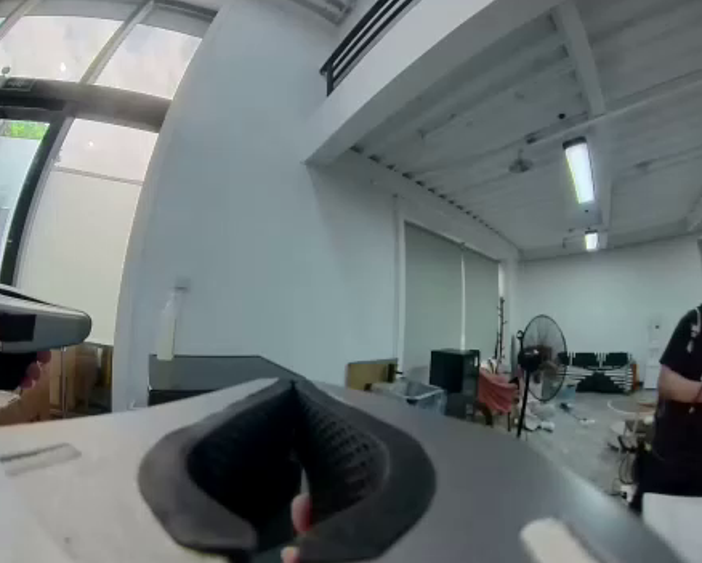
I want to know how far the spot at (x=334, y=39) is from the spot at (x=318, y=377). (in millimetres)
3933 millimetres.
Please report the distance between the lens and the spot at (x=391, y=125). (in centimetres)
179.2 centimetres.
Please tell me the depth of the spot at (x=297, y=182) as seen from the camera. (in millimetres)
1808 millimetres.
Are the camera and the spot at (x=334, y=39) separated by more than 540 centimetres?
No.
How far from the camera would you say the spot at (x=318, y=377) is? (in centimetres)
181.8 centimetres.
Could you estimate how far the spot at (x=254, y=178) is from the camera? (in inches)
61.8 inches.
